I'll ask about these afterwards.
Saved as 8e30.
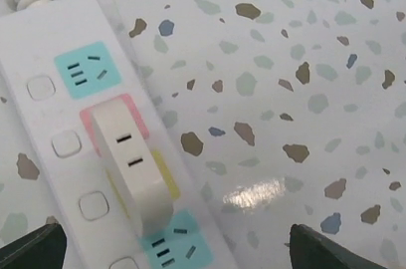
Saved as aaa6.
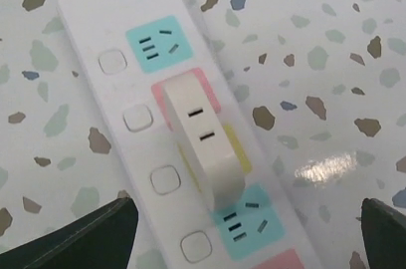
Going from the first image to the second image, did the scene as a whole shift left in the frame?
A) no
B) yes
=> A
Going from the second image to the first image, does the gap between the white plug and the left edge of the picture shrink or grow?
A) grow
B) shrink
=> B
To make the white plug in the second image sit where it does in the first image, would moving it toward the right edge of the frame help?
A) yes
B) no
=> B
